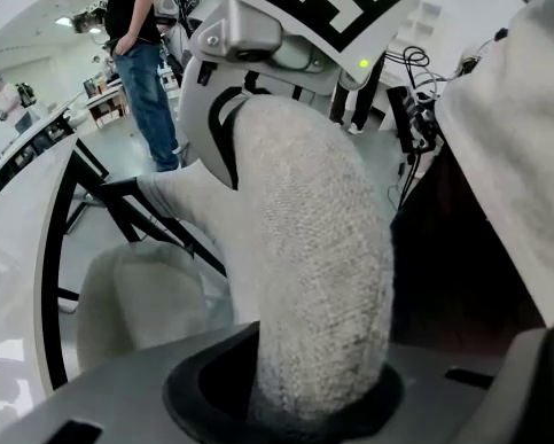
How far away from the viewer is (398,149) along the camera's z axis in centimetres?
191.3

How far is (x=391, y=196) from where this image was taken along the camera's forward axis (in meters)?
1.36

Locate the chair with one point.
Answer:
(141, 303)

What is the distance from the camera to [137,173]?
4.350 feet

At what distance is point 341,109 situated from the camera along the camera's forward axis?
1.60 metres

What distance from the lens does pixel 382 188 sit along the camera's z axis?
1405 millimetres

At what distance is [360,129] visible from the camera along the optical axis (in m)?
1.80
